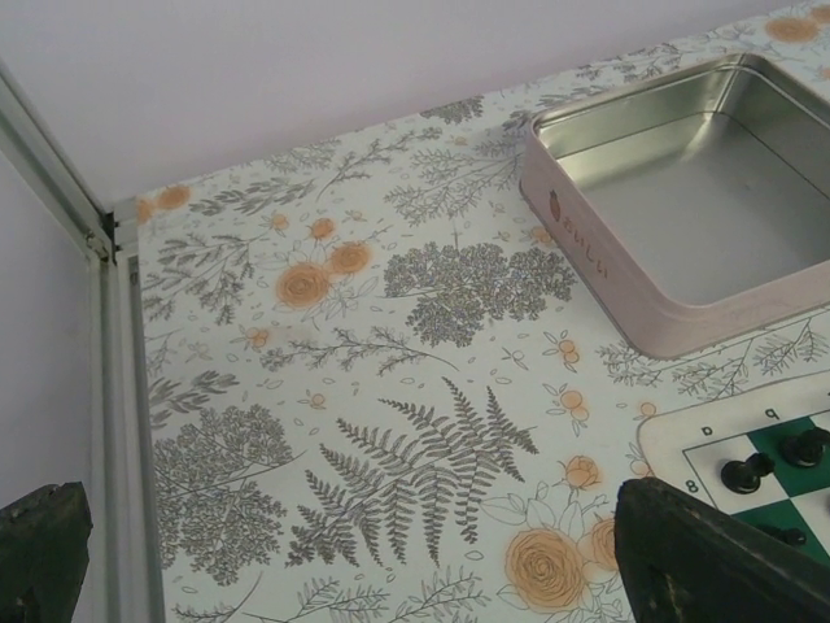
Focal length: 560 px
The jaws are nearer to one of the board at pixel (x=697, y=438) and the metal tin at pixel (x=704, y=181), namely the board.
Measured from the fingertips, the pawn at pixel (x=742, y=473) is 29.0 cm away.
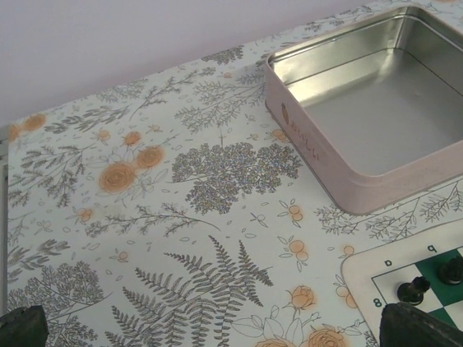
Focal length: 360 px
The jaws are nearer to one of the board at pixel (x=378, y=269) and the metal tin at pixel (x=400, y=107), namely the board.
